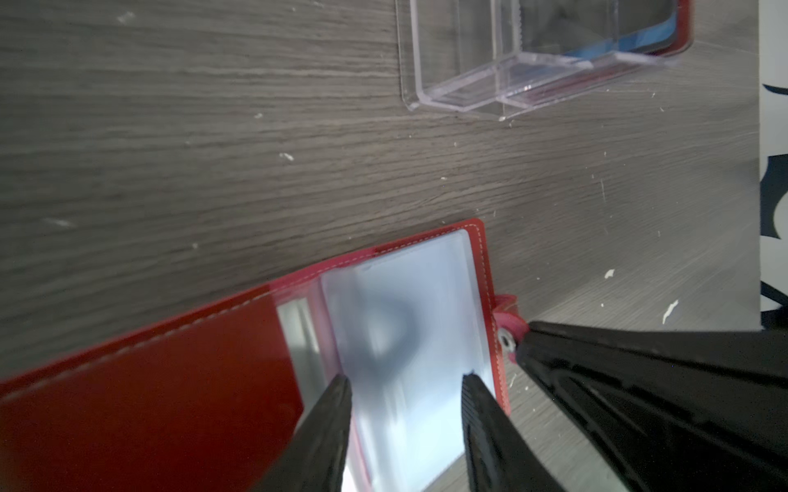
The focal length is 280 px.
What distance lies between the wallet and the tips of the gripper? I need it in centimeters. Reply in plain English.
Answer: The Euclidean distance from the gripper fingertips to the wallet is 6.9 cm.
